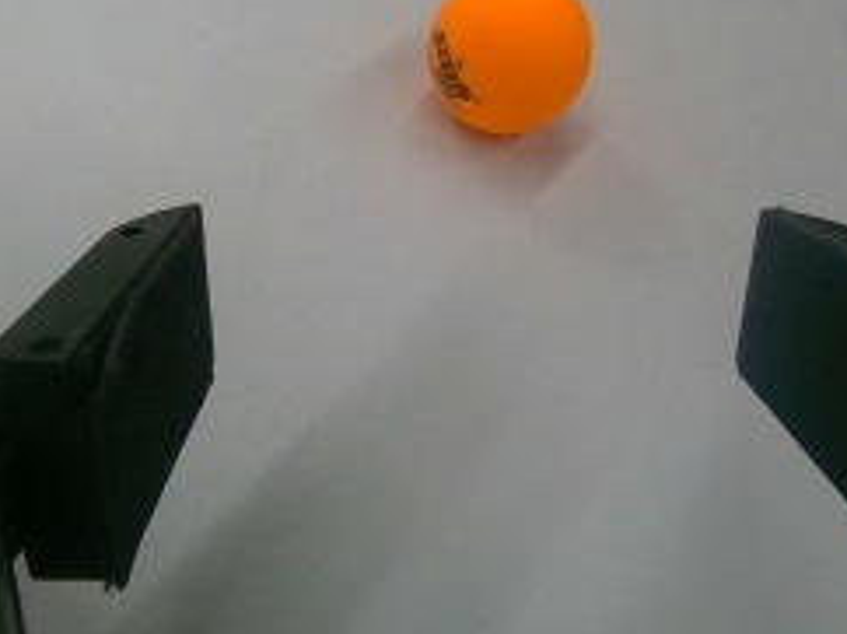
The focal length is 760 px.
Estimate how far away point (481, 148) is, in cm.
19.4
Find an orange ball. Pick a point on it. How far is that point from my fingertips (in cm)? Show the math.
Where the fingertips would meet: at (466, 258), depth ≈ 11.2 cm
Orange ball: at (509, 36), depth ≈ 17.2 cm
Ahead = object depth - fingertip depth = 17.2 - 11.2 = 6.0 cm
Right of the fingertips ≈ 1.5 cm
Down from the fingertips ≈ -4.9 cm
Distance = √(ahead² + right² + down²) = √(6.0² + 1.5² + (-4.9)²) = 7.9 cm
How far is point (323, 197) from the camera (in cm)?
17.7
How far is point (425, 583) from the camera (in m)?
0.13
